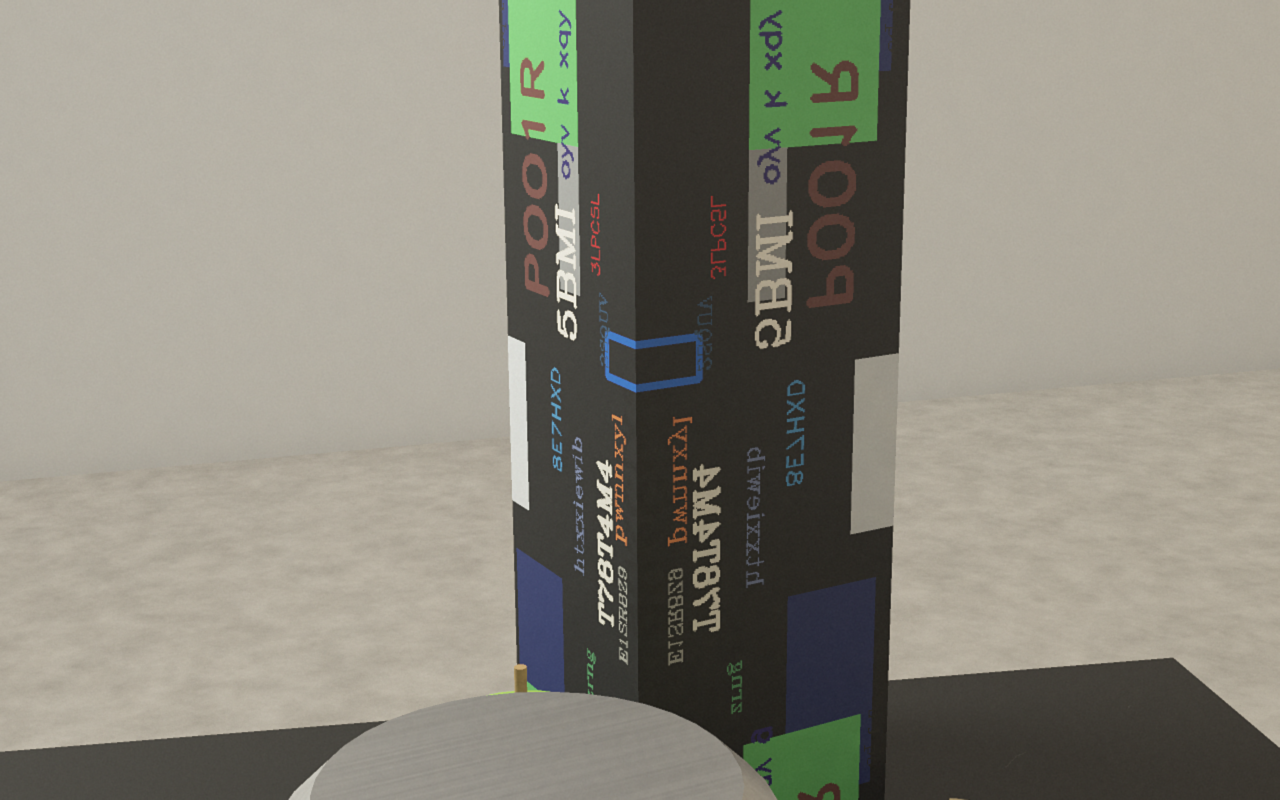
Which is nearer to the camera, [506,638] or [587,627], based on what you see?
[587,627]

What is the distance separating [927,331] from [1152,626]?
3.912 ft

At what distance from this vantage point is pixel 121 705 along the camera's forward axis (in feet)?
6.813

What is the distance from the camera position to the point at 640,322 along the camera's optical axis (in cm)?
37.8

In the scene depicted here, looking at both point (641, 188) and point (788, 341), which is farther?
point (788, 341)

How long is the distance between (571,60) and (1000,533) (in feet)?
7.732

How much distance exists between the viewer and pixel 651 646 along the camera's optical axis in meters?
0.399

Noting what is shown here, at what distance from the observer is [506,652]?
2224 millimetres

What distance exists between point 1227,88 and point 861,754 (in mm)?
3300

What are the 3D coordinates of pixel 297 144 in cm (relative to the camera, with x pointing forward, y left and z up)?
(295.6, 58.8, 43.9)

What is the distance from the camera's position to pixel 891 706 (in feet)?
1.669

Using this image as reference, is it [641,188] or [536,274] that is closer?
[641,188]

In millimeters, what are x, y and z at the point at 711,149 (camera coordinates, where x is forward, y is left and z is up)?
(377, -16, 55)

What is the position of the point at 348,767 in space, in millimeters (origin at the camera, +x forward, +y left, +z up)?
(183, 31, -39)

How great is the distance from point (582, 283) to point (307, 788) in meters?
0.228

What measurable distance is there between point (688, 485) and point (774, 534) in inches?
1.13

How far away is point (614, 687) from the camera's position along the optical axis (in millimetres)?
411

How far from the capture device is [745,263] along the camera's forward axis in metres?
0.388

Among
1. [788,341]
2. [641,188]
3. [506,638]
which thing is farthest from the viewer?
[506,638]

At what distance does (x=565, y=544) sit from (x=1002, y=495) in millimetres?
2494

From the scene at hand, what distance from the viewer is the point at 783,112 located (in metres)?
0.384

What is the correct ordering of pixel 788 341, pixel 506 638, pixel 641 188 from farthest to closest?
pixel 506 638
pixel 788 341
pixel 641 188

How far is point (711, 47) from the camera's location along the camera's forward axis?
1.219 ft
